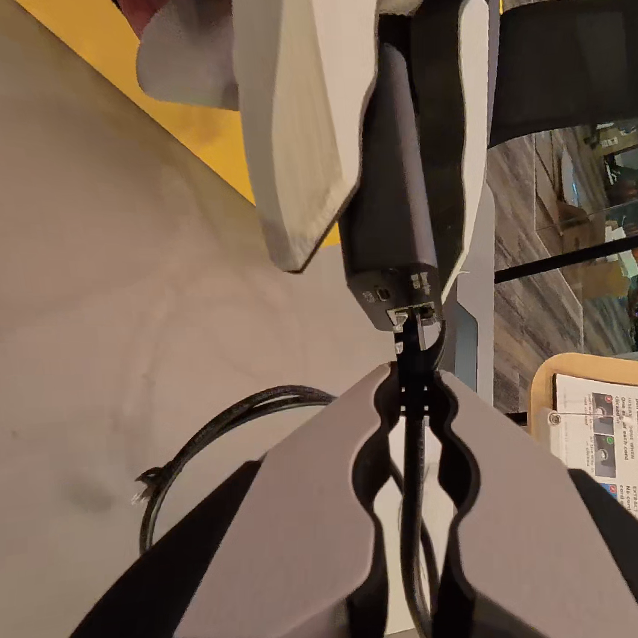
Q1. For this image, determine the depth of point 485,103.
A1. 0.169 metres

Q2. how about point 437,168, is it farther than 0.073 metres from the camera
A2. Yes

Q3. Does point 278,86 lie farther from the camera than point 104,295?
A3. No

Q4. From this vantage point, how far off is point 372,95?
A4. 0.121 metres

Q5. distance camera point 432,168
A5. 0.162 metres

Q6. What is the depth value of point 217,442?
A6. 0.356 metres

